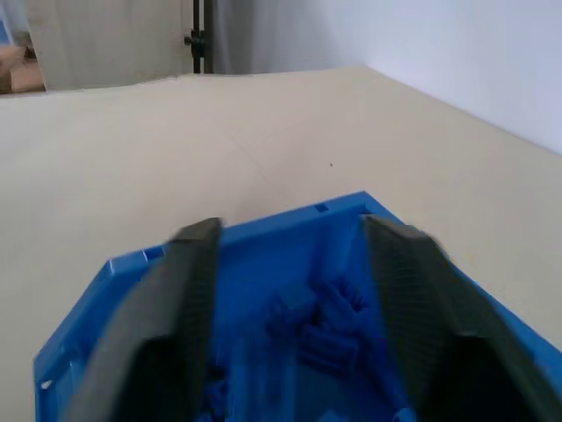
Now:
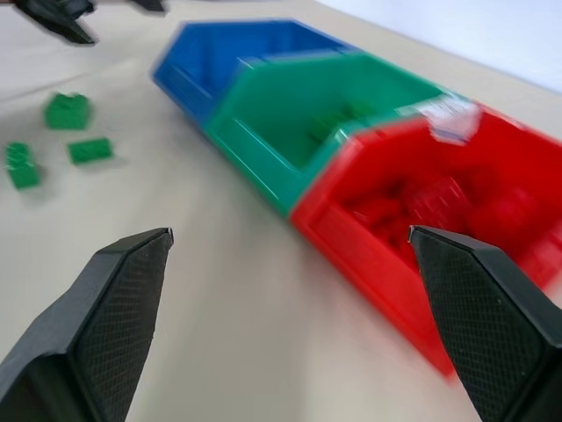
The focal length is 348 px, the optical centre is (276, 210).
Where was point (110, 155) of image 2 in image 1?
out of view
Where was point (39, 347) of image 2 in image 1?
on the gripper
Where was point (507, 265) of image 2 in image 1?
on the gripper
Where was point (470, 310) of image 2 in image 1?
on the gripper
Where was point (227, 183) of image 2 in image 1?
out of view
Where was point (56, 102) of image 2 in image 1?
out of view
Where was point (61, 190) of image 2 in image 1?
out of view
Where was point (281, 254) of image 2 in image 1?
out of view
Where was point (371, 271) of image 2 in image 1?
out of view
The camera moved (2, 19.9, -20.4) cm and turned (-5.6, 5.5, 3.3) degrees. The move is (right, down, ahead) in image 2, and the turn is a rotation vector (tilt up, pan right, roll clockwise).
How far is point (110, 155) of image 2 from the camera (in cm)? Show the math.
Same point in image 1: out of view, so can't triangulate
Estimated depth ≈ 28.8 cm
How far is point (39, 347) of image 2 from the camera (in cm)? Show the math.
Same point in image 1: it moves with the camera, so can't triangulate
Estimated depth ≈ 5.4 cm
